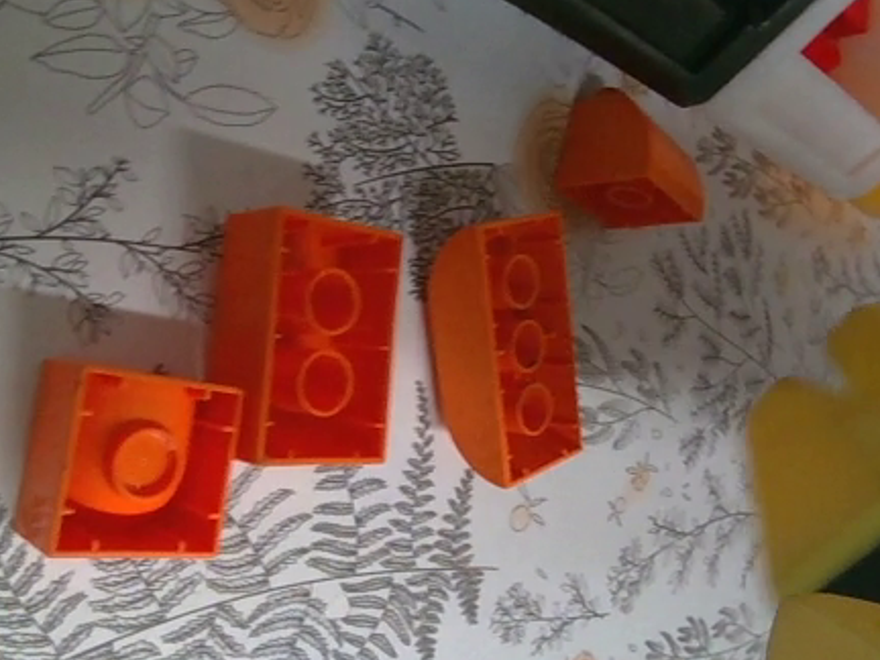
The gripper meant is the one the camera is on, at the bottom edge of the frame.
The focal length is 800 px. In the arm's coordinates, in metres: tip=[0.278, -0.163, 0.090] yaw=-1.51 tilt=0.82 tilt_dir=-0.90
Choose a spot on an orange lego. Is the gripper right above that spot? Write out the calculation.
Orange lego: pixel (131, 447)
Where the gripper would land: (152, 541)
Error right in the picture ≈ -0.002 m
Error up in the picture ≈ 0.016 m
Picture right, in the arm's axes = (cos(yaw), sin(yaw)) = (cos(-1.51), sin(-1.51)) = (0.061, -0.998)
Picture up, in the arm's axes = (-sin(yaw), cos(yaw)) = (0.998, 0.061)
Move = error right × picture right + error up × picture up = -0.002 × (0.061, -0.998) + 0.016 × (0.998, 0.061) = (0.016, 0.003) m
Target = tip + move = (0.278, -0.163) + (0.016, 0.003) = (0.294, -0.160) m
Length of the move = √(0.016² + 0.003²) = 0.016 m
Lined up (within 0.02 m)? 0.016 < 0.02, so yes
